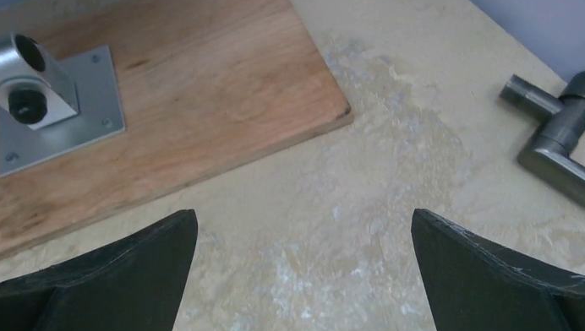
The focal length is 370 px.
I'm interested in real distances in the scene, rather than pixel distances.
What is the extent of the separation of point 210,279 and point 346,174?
11.7 cm

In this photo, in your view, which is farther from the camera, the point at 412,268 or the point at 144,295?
the point at 412,268

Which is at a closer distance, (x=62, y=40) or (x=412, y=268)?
(x=412, y=268)

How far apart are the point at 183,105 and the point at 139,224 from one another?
97mm

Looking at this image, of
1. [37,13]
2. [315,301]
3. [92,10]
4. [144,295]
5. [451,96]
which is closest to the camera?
[144,295]

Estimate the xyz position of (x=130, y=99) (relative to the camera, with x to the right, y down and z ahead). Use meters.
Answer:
(-0.134, -0.055, 0.307)

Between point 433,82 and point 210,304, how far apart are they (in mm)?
237

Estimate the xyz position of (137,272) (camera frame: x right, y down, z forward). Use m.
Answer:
(-0.040, 0.028, 0.097)

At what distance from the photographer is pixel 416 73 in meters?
0.30

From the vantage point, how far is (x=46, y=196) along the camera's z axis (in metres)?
0.27

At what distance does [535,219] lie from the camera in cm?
23.7

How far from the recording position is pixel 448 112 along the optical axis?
281 millimetres

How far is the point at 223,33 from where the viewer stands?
330 millimetres

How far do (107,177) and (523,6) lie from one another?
356 mm

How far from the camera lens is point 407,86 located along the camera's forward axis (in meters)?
0.30

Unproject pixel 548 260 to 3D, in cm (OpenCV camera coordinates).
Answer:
(16.2, 6.0, 22.5)

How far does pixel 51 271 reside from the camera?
8.3 cm

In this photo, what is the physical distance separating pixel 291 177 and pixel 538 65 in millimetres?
225

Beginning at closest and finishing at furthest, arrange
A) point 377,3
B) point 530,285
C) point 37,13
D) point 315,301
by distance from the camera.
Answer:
point 530,285 < point 315,301 < point 377,3 < point 37,13

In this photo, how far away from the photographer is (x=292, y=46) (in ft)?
1.03

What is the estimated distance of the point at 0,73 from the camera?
249mm

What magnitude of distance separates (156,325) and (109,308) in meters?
0.03

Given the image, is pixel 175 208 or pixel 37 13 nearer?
pixel 175 208
